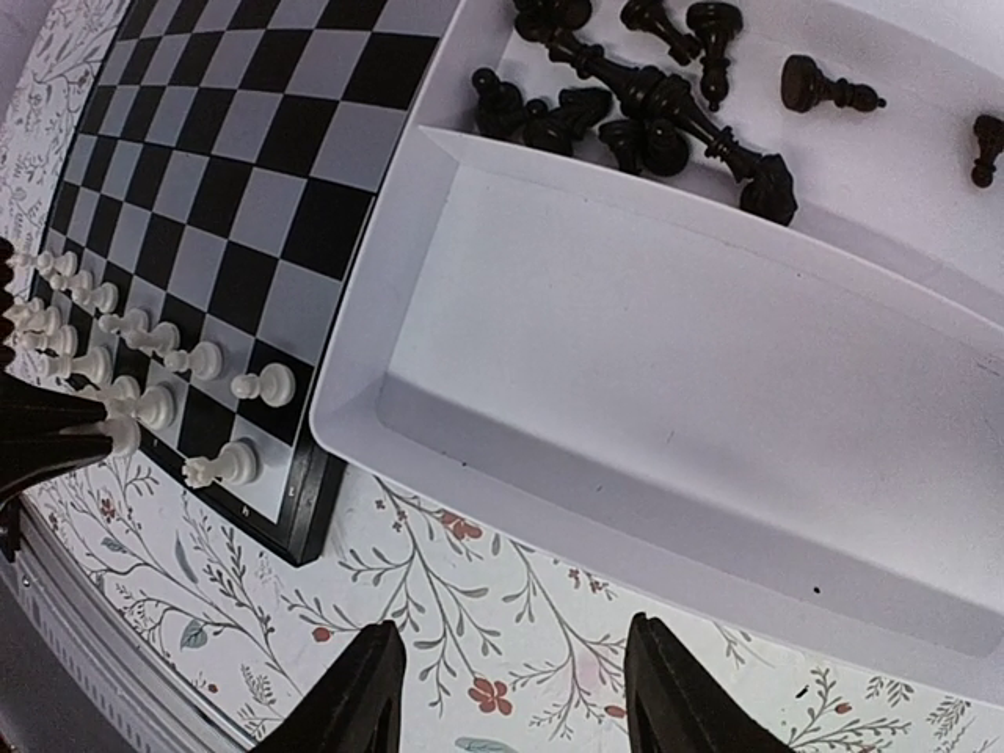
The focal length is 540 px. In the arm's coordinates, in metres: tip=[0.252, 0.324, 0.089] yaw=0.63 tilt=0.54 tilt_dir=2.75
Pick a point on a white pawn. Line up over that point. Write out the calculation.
White pawn: pixel (276, 383)
Going straight down, the gripper lands at: (569, 556)
Gap right in the image ≈ -0.103 m
Gap up in the image ≈ 0.051 m
Image right, in the arm's axes = (cos(yaw), sin(yaw)) = (cos(0.63), sin(0.63)) = (0.808, 0.589)
Image up, in the arm's axes = (-sin(yaw), cos(yaw)) = (-0.589, 0.808)
Move = gap right · image right + gap up · image up = -0.103 · (0.808, 0.589) + 0.051 · (-0.589, 0.808) = (-0.113, -0.019) m
Goal = tip + move = (0.252, 0.324) + (-0.113, -0.019) = (0.139, 0.305) m
Length of the move = √((-0.113)² + (-0.019)²) = 0.115 m
Lined up before the move (within 0.02 m)? 0.115 ≥ 0.02, so no
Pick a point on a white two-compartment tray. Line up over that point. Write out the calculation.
White two-compartment tray: pixel (738, 411)
Going straight down, the gripper lands at: (569, 556)
Gap right in the image ≈ 0.050 m
Gap up in the image ≈ 0.039 m
Image right, in the arm's axes = (cos(yaw), sin(yaw)) = (cos(0.63), sin(0.63)) = (0.808, 0.589)
Image up, in the arm's axes = (-sin(yaw), cos(yaw)) = (-0.589, 0.808)
Move = gap right · image right + gap up · image up = 0.050 · (0.808, 0.589) + 0.039 · (-0.589, 0.808) = (0.017, 0.061) m
Goal = tip + move = (0.252, 0.324) + (0.017, 0.061) = (0.269, 0.385) m
Length of the move = √(0.017² + 0.061²) = 0.063 m
Lined up before the move (within 0.02 m)? 0.063 ≥ 0.02, so no
